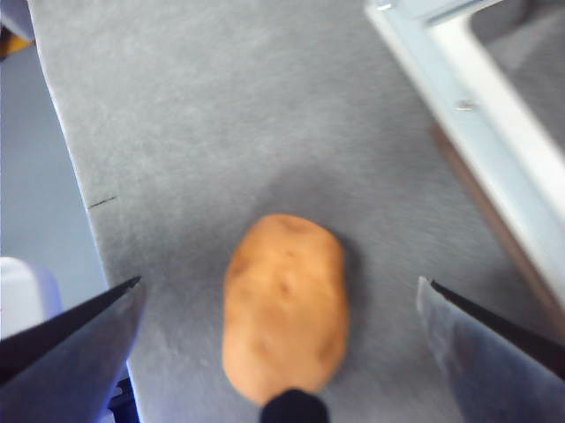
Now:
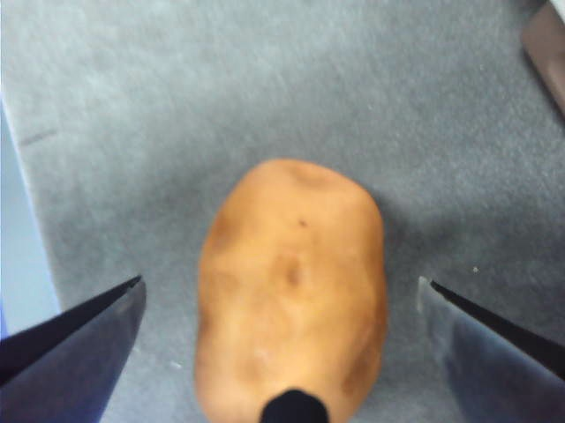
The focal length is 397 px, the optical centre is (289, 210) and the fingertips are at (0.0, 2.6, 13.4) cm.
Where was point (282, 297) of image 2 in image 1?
[279, 301]
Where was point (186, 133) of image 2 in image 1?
[210, 196]
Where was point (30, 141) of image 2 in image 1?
[97, 204]
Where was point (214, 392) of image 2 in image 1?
[236, 367]
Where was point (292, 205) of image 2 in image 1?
[283, 243]
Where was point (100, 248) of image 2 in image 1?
[148, 279]
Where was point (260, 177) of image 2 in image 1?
[263, 225]
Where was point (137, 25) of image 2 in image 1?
[174, 123]
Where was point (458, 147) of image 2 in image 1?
[395, 202]
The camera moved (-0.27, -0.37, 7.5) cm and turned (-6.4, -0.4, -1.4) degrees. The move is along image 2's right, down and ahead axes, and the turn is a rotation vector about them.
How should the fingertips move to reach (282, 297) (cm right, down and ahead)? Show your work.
Same point in image 1: (279, 301)
Lens distortion: small
With the camera's turn undone = (279, 301) rotated by (6.4, 0.4, 1.4) degrees = (280, 255)
Parallax in y = 255 − 297 = -42 px
Pixels from centre = 255 − 210 = 45 px
Depth = (focal length × move down − pixels from centre × move ahead) / parallax = (397 × (-0.37) − 45 × 7.5) / (-42) = (-146.89 − 337.5) / (-42) = -484.39 / (-42) = 11.5 cm
Right of the camera = (x − centre x) × depth / focal length = (282 − 289) × 11.5 / 397 = -0.2 cm
Down from the camera = (y − centre y) × depth / focal length = (297 − 210) × 11.5 / 397 = 2.5 cm
Offset = (right, down, depth) − fingertips = (-0.2, 2.5, 11.5) − (0.0, 2.6, 13.4) = (-0.2, -0.1, -1.9) cm
Between the fingers? yes
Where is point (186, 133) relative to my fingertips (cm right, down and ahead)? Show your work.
Same point in image 1: (210, 196)
Lens distortion: small
With the camera's turn undone = (210, 196) rotated by (6.4, 0.4, 1.4) degrees = (213, 149)
Parallax in x = 213 − 186 = 27 px
Pixels from centre = 213 − 289 = -76 px
Depth = (focal length × move right − pixels from centre × move ahead) / parallax = (397 × (-0.27) − (-76) × 7.5) / 27 = (-107.19 − (-570)) / 27 = 462.81 / 27 = 17.1 cm
Right of the camera = (x − centre x) × depth / focal length = (186 − 289) × 17.1 / 397 = -4.4 cm
Down from the camera = (y − centre y) × depth / focal length = (133 − 210) × 17.1 / 397 = -3.3 cm
Offset = (right, down, depth) − fingertips = (-4.4, -3.3, 17.1) − (0.0, 2.6, 13.4) = (-4.4, -5.9, 3.7) cm
Between the fingers? no
